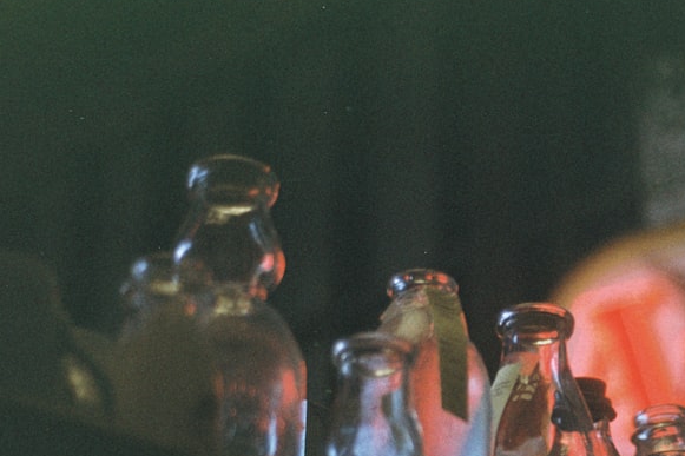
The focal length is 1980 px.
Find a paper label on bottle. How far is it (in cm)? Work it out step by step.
Location: (450, 349)
Edge pixels: (443, 291), (459, 418)
Apparent size = √((459 - 443)² + (418 - 291)²) = 128 px
Real size ≈ 8.7 cm
Depth = focal length · real size / apparent size = 1980 · 8.7 / 128 = 134.6 cm
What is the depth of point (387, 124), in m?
3.42
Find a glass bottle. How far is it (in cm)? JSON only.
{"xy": [247, 315], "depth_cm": 125.5}
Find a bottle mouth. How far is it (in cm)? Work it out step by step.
Location: (232, 180)
Edge pixels: (189, 176), (277, 186)
Apparent size = √((277 - 189)² + (186 - 176)²) = 89 px
Real size ≈ 5.9 cm
Depth = focal length · real size / apparent size = 1980 · 5.9 / 89 = 131.3 cm
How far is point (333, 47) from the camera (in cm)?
324.7
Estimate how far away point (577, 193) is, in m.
3.43
